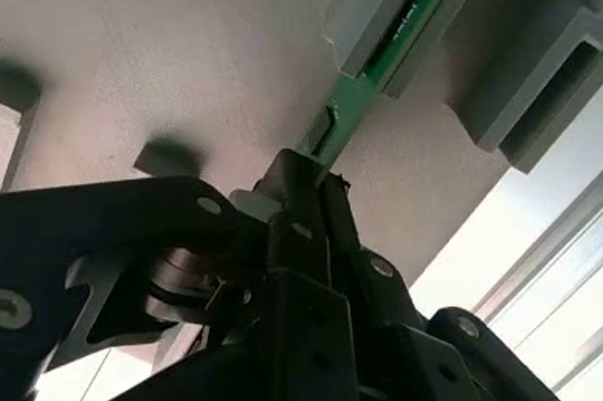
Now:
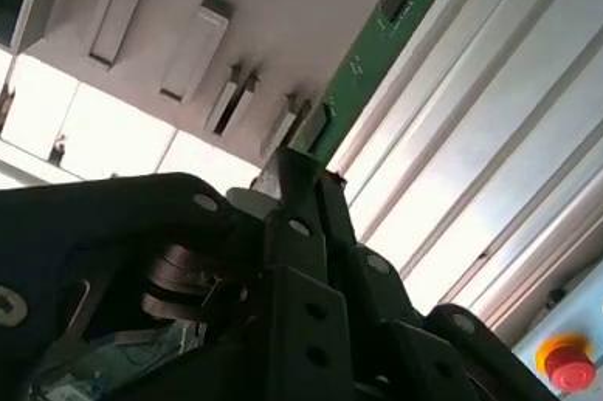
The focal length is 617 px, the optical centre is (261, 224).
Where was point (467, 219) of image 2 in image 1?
out of view
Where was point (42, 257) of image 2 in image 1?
on the gripper
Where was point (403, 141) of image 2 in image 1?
hidden
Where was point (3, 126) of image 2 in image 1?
out of view
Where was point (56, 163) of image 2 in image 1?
out of view
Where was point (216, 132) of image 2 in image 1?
hidden
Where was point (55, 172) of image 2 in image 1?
out of view
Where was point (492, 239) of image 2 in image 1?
out of view
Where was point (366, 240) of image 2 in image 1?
out of view
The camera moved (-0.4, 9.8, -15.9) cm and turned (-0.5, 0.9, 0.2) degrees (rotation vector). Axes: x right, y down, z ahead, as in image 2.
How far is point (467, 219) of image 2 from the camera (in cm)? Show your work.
Match in image 1: out of view, so can't triangulate
Depth: about 39.8 cm
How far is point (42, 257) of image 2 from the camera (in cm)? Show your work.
Match in image 1: it moves with the camera, so can't triangulate
Depth: about 8.4 cm
